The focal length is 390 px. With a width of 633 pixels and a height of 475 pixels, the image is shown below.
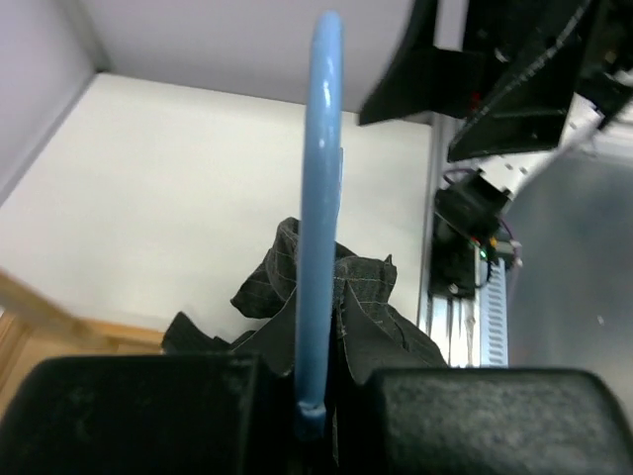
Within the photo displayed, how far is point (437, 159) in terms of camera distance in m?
0.719

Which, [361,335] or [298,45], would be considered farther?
[298,45]

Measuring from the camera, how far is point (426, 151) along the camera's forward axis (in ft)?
2.406

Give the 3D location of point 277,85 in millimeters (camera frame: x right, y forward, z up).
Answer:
(-93, 815, 323)

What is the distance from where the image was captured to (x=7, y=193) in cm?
66.1

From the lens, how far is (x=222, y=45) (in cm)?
75.4

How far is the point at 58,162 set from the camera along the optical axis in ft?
2.280

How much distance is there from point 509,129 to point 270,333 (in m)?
0.209

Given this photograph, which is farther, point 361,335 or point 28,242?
point 28,242

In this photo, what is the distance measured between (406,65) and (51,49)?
0.752 metres

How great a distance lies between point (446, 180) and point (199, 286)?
45.3 cm

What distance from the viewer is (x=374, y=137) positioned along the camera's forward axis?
74.9cm

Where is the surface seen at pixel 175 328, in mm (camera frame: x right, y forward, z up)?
(-199, 524, -122)

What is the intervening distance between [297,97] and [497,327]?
597mm

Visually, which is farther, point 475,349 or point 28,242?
point 28,242

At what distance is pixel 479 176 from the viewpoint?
520 mm

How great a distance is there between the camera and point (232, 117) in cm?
76.3
